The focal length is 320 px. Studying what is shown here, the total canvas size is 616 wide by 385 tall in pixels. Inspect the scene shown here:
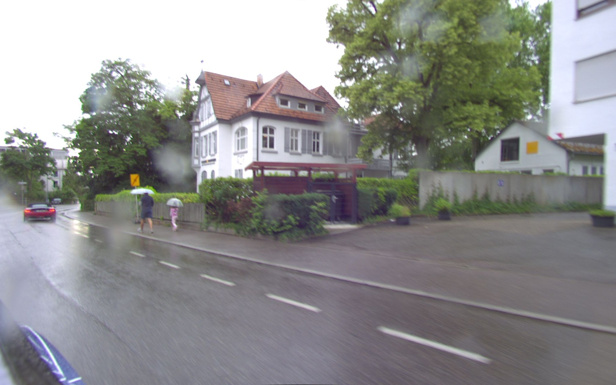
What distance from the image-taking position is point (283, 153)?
2625 cm

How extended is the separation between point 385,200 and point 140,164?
97.2 ft

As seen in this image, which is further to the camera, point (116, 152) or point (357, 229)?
point (116, 152)

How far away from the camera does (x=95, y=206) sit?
2757cm

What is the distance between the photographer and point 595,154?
2380 cm

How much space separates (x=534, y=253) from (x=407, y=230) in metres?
4.05

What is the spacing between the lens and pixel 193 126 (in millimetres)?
32440

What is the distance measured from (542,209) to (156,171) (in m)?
37.1

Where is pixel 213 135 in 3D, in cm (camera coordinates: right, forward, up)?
(-830, 2946, 498)

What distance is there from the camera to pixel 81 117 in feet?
113

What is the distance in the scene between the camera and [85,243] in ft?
36.2

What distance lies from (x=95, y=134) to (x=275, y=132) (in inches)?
754

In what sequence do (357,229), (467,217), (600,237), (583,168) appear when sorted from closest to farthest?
(600,237)
(357,229)
(467,217)
(583,168)

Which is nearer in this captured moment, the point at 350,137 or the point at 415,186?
the point at 415,186

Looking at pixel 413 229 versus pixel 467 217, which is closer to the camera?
pixel 413 229

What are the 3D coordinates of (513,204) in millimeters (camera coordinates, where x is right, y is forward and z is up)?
(11333, 17241, -695)

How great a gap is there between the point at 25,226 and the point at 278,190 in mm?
15547

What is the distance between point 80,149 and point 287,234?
98.1 feet

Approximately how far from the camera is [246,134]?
85.5ft

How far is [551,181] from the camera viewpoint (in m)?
18.5

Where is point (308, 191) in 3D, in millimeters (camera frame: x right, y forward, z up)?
(206, 12201, -7)

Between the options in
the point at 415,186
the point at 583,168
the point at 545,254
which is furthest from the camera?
the point at 583,168

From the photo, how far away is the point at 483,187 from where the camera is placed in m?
17.1
